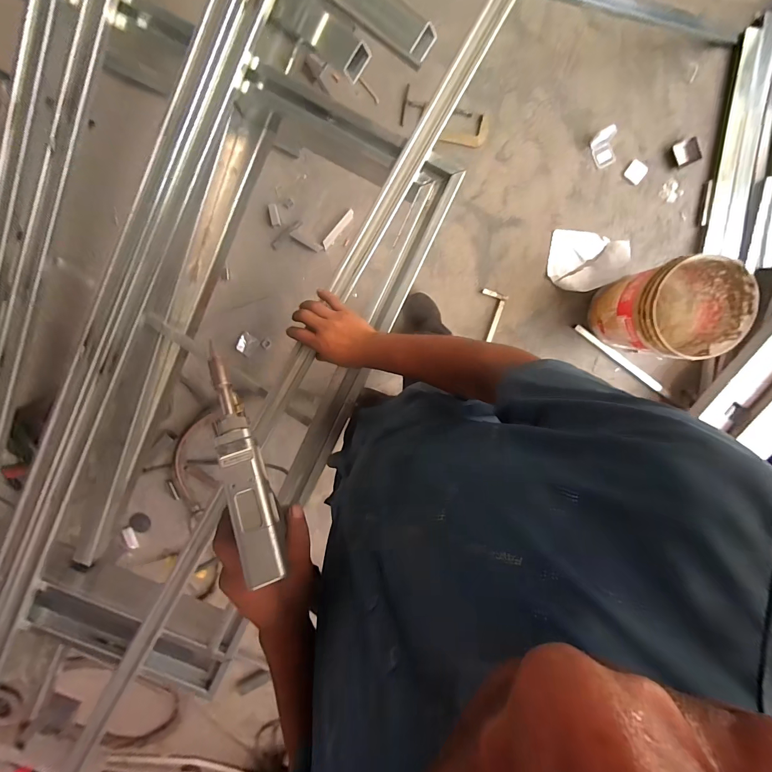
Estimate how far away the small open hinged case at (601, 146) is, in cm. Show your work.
Endpoints: (605, 127), (602, 168)
Physical size ≈ 15.1 cm
Size in the image = sqrt((605 - 602)^2 + (168 - 127)^2) = 41 px
Focal length ≈ 360 px
Distance from the camera = focal length * physical size / size in the image = 360 * 15.1 / 41 = 132.6 cm
